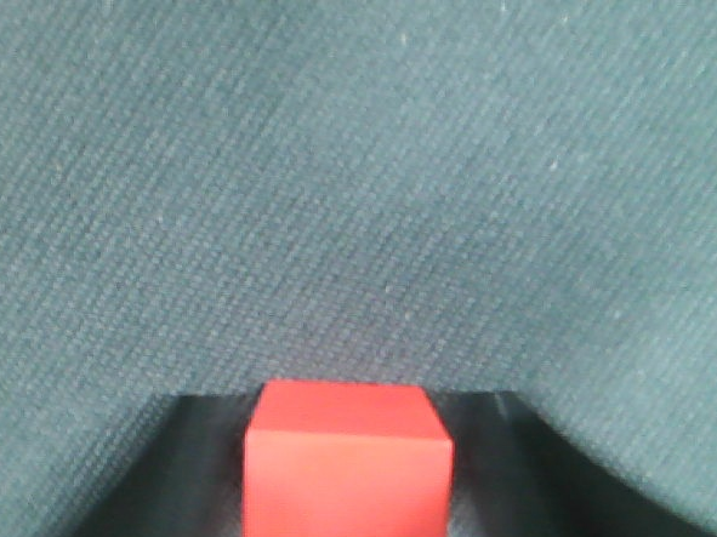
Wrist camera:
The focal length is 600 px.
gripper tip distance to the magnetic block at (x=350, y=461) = 0.03 m
